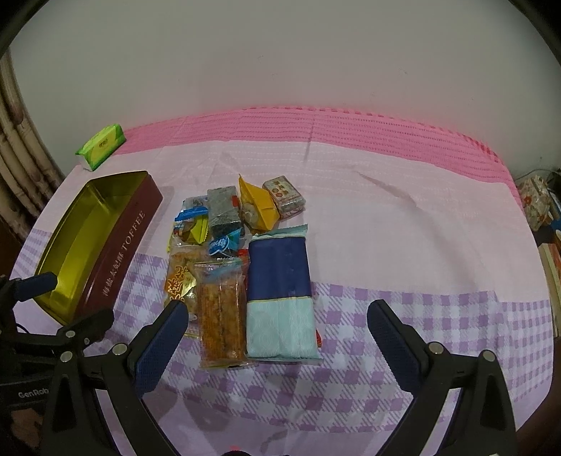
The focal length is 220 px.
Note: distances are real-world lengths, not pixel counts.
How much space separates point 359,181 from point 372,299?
0.540 ft

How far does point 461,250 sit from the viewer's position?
8.20 inches

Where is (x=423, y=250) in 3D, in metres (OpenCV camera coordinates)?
(0.163, 0.024, 0.214)

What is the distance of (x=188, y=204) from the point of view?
249 mm

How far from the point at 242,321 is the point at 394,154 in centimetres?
34.2

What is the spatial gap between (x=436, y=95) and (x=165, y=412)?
2.177 feet

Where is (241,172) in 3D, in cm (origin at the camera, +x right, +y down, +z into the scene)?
(-5.7, -8.1, 31.3)

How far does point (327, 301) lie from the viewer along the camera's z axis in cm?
19.1

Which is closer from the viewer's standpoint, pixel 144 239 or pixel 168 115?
pixel 144 239

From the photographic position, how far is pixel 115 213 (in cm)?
28.9

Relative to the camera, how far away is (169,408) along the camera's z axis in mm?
132

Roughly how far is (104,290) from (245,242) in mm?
177

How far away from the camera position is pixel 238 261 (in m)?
0.200

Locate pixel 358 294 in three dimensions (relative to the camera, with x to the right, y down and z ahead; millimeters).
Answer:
(74, 62, 192)

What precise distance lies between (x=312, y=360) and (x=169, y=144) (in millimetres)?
459

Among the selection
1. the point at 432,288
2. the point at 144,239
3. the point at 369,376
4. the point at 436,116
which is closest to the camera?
the point at 369,376

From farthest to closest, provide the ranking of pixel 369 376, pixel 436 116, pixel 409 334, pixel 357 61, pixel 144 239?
pixel 436 116 → pixel 357 61 → pixel 144 239 → pixel 369 376 → pixel 409 334

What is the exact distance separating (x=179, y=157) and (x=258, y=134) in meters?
0.150

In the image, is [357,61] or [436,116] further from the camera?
[436,116]

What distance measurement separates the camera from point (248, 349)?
149 mm

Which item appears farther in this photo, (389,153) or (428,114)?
(428,114)

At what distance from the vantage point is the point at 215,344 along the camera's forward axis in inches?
6.32

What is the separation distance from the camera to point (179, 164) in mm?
346
